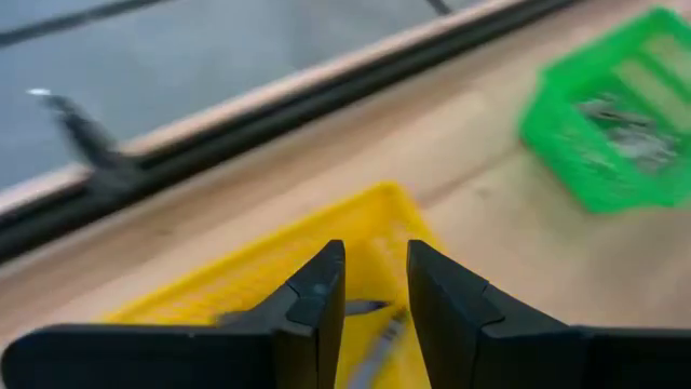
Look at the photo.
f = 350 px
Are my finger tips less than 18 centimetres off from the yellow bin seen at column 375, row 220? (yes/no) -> yes
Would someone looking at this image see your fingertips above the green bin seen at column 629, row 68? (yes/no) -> no
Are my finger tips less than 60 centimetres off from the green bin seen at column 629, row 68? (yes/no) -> yes
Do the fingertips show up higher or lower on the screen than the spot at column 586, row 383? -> higher
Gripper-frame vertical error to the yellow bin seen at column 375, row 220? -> 2.7 centimetres down
